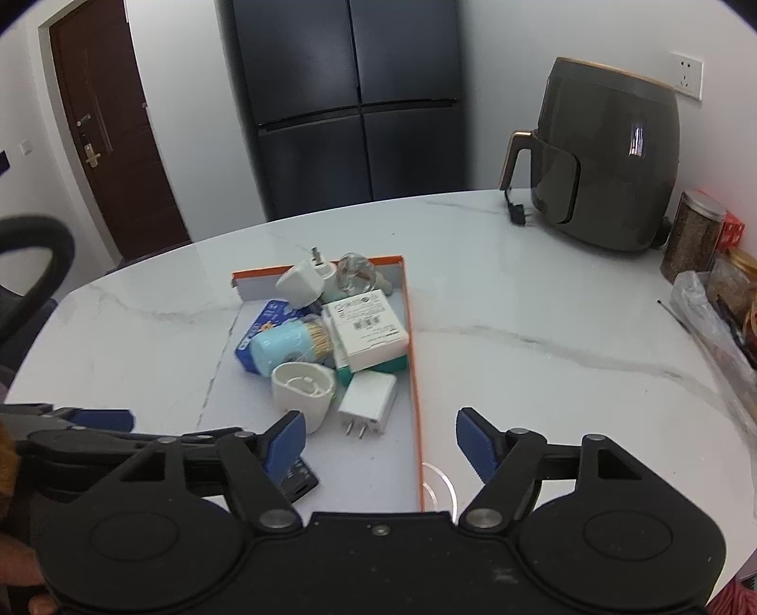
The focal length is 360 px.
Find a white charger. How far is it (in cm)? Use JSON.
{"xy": [372, 391], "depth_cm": 31.3}
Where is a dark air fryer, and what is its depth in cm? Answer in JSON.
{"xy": [603, 146], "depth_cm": 37.3}
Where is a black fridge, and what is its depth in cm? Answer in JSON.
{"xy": [353, 88], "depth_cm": 108.3}
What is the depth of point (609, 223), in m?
0.44
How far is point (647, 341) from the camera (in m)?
0.35
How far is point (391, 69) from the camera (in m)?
1.05
